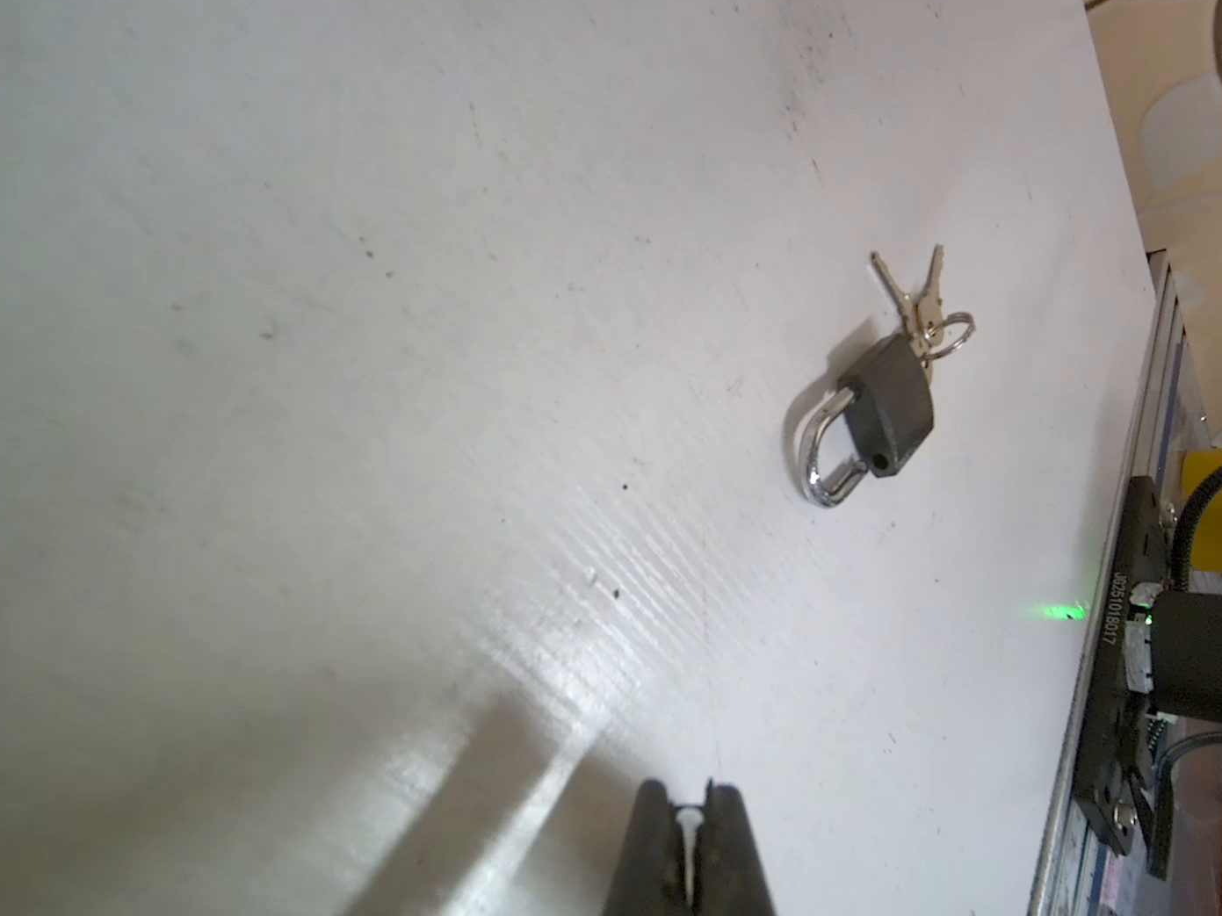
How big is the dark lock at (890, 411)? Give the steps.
Real size: about 3.2 cm
Opposite edges: (866, 351), (909, 457)
Apparent size = sqrt((909 - 866)^2 + (457 - 351)^2) = 114 px
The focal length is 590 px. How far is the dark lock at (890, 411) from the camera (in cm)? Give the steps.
Depth = focal length * real size / apparent size = 590 * 3.2 / 114 = 16.6 cm
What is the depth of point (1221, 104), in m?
0.401
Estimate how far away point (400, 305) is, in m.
0.094
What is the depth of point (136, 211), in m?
0.074
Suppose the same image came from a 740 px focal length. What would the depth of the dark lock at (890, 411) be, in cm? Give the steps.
Depth = focal length * real size / apparent size = 740 * 3.2 / 114 = 20.8 cm
